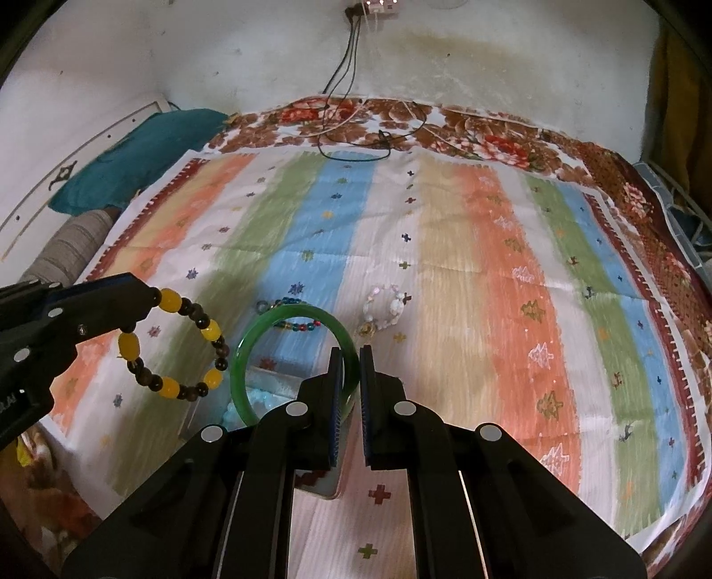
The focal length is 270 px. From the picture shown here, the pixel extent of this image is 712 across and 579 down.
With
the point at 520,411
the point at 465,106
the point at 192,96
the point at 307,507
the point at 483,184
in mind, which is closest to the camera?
the point at 307,507

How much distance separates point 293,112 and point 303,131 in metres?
0.165

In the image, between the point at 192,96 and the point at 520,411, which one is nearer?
the point at 520,411

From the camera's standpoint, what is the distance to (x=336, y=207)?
478 mm

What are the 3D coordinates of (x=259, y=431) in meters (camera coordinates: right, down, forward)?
(-0.026, 0.039, 0.065)

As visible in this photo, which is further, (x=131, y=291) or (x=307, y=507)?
(x=307, y=507)

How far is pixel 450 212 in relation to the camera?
18.13 inches

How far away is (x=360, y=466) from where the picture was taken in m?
0.214

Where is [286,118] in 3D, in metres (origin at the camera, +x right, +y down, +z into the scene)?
(-0.237, -0.595, 0.792)

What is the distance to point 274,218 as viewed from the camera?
46.5 cm

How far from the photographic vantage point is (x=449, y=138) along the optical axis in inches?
26.28

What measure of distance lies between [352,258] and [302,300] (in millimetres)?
96

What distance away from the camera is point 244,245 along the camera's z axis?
0.422 meters

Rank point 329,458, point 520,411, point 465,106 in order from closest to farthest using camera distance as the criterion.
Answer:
point 329,458
point 520,411
point 465,106

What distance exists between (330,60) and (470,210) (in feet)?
2.423

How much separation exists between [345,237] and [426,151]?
0.400 meters

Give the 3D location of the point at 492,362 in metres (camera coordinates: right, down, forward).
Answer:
(0.156, 0.082, 0.278)

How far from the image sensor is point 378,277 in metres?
0.364

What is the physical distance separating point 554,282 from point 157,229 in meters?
0.772

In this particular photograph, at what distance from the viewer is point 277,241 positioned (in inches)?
16.66

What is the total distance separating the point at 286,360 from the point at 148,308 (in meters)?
0.208

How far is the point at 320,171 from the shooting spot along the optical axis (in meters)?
0.570
